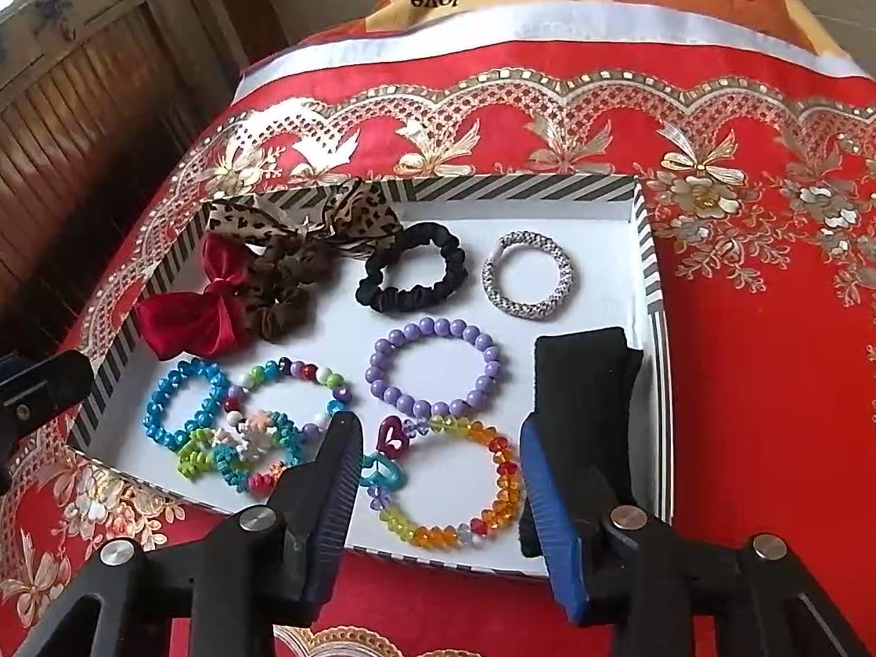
Suppose the red patterned cloth at x=796, y=386 gets nudged to the right in the picture; would it end up more centred? -> no
As a diptych made by cutting this image in two, which panel shows the part of the striped tray at x=596, y=217, right or left? -> right
